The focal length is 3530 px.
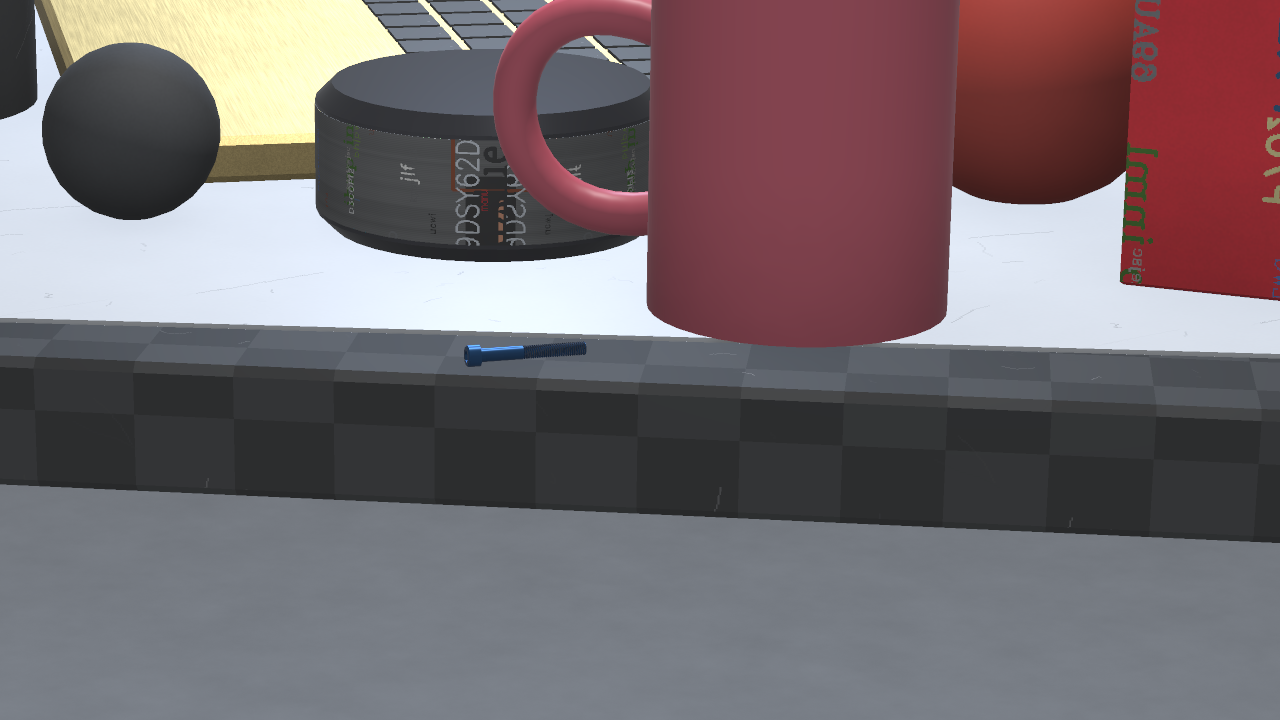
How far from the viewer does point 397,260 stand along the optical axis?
825mm

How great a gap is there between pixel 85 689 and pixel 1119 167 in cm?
165.0

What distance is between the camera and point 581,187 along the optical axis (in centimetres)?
79.3

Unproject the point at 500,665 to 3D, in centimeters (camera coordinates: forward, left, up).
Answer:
(247.5, 9.8, -21.4)

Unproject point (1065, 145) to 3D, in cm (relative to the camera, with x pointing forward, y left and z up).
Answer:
(85.6, -10.3, 5.2)

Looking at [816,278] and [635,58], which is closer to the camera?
[816,278]

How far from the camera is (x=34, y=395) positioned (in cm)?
74.9

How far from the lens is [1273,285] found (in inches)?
31.55

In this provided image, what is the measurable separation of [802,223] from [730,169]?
0.063 ft

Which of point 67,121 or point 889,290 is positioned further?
point 67,121

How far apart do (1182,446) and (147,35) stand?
0.40 m

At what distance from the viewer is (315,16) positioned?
1046mm

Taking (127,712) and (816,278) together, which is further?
(127,712)

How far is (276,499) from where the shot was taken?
2812 millimetres

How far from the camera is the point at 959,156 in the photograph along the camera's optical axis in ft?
2.84

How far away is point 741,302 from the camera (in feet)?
2.50

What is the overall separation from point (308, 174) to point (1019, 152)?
18.2cm

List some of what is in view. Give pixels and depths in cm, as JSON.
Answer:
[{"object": "ball", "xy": [131, 131], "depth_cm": 83.3}, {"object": "can", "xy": [449, 160], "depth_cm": 81.5}]
